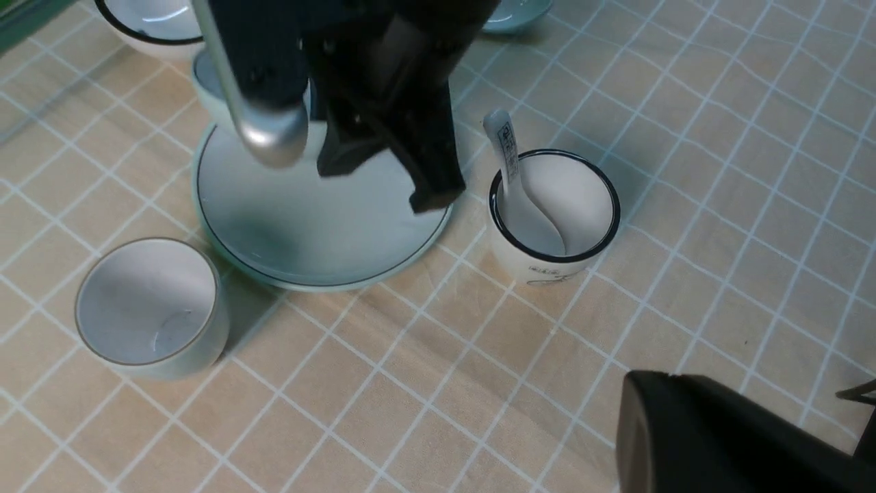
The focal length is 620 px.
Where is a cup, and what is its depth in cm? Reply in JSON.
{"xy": [570, 189], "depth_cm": 39.0}
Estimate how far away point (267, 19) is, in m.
0.216
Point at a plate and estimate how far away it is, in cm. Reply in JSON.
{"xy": [317, 233], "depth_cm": 42.1}
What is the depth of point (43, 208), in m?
0.422
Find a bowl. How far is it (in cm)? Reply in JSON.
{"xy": [150, 303], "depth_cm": 37.5}
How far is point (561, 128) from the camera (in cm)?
48.4
